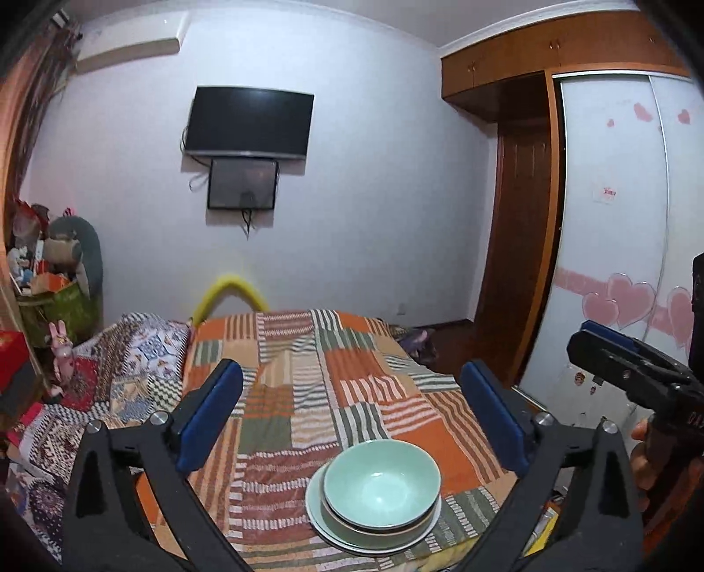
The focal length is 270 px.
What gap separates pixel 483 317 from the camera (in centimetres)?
236.2

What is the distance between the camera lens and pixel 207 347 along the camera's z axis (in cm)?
77.0

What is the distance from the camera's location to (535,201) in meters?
1.768

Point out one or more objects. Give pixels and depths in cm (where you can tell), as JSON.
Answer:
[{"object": "bed", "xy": [308, 379], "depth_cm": 64.9}, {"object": "pale plate", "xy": [321, 524]}, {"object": "patterned quilt", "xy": [141, 357], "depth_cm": 61.4}]

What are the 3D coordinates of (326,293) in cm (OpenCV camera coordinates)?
(-18.1, 5.7, 184.1)

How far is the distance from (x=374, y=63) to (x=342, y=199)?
1.110 metres

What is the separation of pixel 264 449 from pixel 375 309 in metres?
1.681

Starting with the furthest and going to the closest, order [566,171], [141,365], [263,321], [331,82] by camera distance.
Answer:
[331,82] → [566,171] → [263,321] → [141,365]

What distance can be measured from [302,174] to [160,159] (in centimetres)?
90.7

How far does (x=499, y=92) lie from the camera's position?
4.551ft

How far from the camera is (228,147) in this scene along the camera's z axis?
1261 millimetres

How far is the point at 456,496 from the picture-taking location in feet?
1.002

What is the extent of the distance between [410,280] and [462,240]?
2.127 feet

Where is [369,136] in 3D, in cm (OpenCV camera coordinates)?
(11.4, -101.9, 165.5)

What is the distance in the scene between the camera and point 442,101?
1801 millimetres

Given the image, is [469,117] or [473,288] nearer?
[469,117]

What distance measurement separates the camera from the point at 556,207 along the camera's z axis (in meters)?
1.084

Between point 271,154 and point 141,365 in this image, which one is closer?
point 141,365
